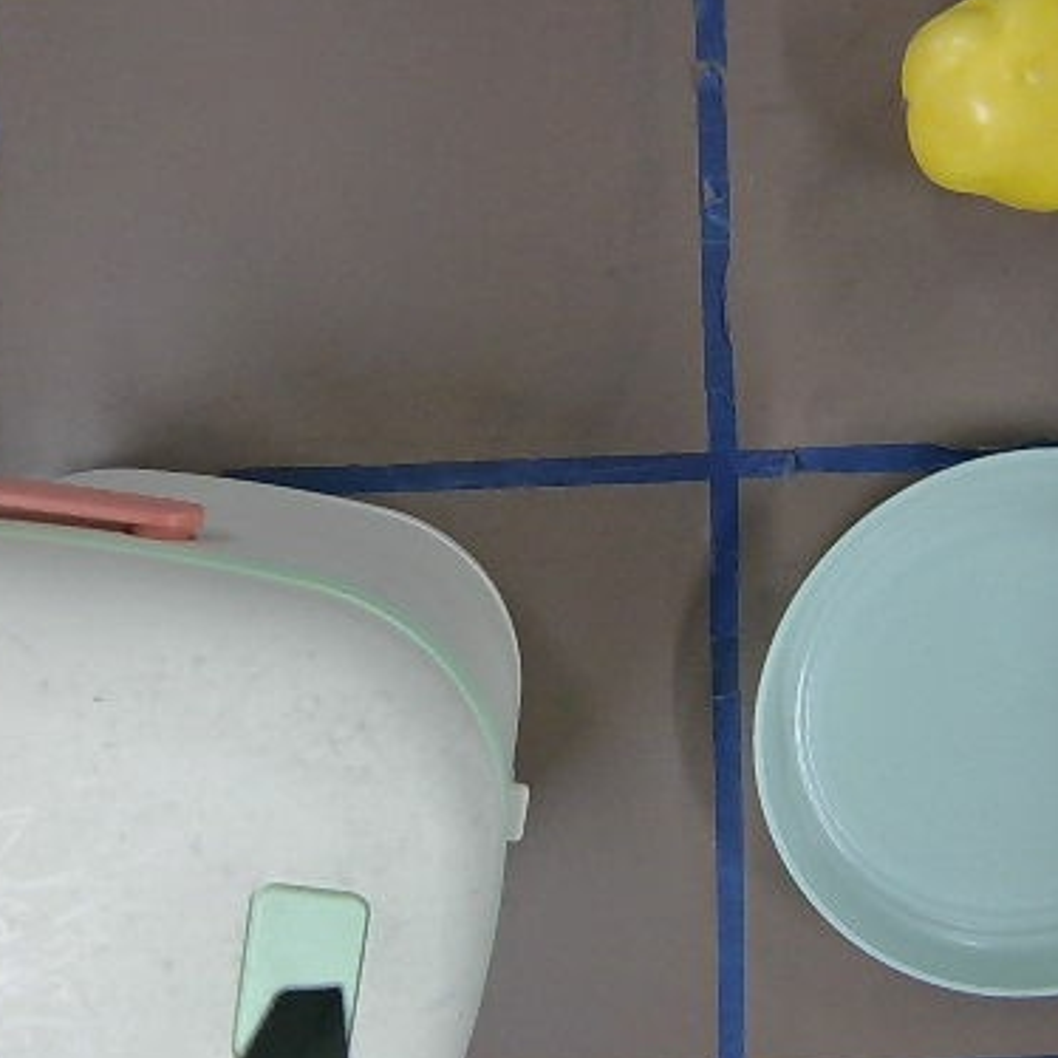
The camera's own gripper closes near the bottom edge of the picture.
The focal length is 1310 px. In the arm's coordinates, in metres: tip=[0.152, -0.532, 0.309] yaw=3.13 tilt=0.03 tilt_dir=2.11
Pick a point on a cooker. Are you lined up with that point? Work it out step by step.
Cooker: pixel (100, 813)
Where the gripper would land: (665, 591)
Offset right in the picture ≈ -0.129 m
Offset up in the picture ≈ -0.015 m
Picture right, in the arm's axes = (cos(yaw), sin(yaw)) = (cos(3.13), sin(3.13)) = (-1.000, 0.012)
Picture up, in the arm's axes = (-sin(yaw), cos(yaw)) = (-0.012, -1.000)
Move = offset right · picture right + offset up · picture up = -0.129 · (-1.000, 0.012) + (-0.015) · (-0.012, -1.000) = (0.129, 0.013) m
Target = tip + move = (0.152, -0.532) + (0.129, 0.013) = (0.281, -0.519) m
Distance to move = √(0.129² + 0.013²) = 0.130 m
Lined up (within 0.02 m)? 0.130 ≥ 0.02, so no
